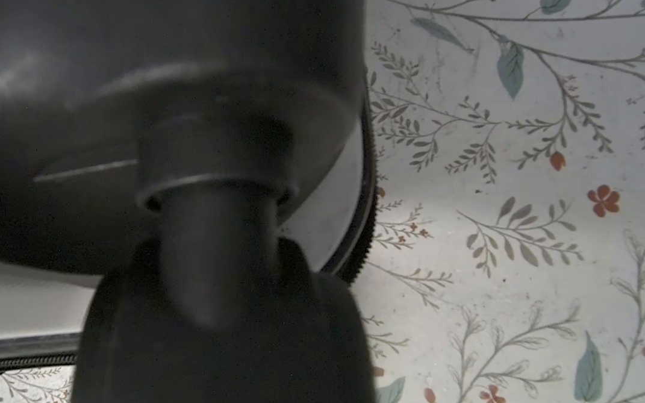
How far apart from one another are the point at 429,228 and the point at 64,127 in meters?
0.248

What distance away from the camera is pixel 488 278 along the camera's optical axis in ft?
0.898

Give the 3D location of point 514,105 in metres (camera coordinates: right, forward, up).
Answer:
(0.114, 0.292, 0.056)

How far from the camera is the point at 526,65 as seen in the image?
0.974 feet

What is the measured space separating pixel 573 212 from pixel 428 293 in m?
0.094

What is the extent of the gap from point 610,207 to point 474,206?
7.1cm

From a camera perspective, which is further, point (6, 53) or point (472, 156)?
point (472, 156)

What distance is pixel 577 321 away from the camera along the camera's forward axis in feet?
0.895

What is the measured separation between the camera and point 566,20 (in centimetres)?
30.3

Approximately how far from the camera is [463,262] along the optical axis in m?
0.274

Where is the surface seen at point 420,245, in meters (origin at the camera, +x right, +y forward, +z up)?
(0.056, 0.274, -0.026)

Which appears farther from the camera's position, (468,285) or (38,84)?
(468,285)

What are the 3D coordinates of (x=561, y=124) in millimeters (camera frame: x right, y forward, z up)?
(138, 291, 44)

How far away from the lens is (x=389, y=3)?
0.300m

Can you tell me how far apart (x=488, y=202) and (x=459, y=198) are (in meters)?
0.016

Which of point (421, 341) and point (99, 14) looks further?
point (421, 341)

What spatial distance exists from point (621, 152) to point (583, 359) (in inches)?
4.54

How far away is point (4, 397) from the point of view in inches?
9.42

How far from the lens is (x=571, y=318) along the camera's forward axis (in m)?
0.273

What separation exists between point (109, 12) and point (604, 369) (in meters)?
0.303

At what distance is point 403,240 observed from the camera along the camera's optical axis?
0.900 ft
